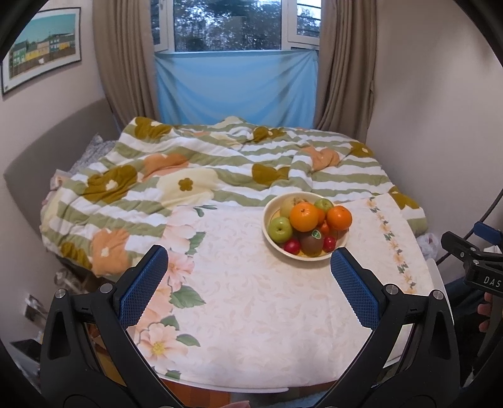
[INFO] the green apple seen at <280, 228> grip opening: 5.5 cm
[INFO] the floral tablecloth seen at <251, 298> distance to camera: 31.3 cm
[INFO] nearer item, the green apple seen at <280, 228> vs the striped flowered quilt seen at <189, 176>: The green apple
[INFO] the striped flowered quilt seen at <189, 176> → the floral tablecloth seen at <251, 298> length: 64.5 cm
